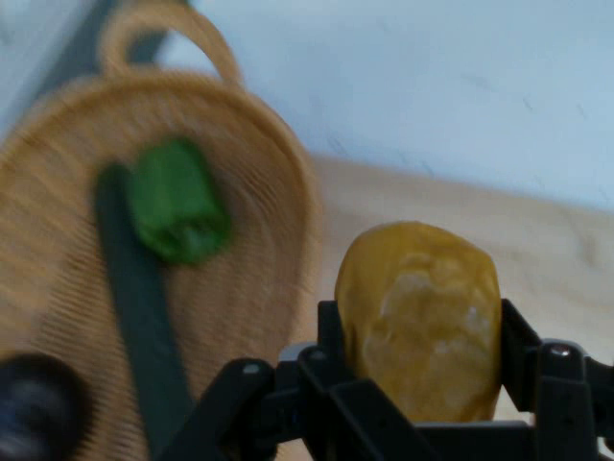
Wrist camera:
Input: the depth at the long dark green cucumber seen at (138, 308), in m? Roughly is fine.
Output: It's 0.41 meters away.
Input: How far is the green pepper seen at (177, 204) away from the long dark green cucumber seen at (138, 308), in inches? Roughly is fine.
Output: ~3 inches
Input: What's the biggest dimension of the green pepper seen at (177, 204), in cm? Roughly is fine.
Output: I make the green pepper seen at (177, 204) about 9 centimeters.
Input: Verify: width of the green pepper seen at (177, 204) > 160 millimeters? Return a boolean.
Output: false
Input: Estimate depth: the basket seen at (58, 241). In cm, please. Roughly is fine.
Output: Its depth is about 48 centimeters.
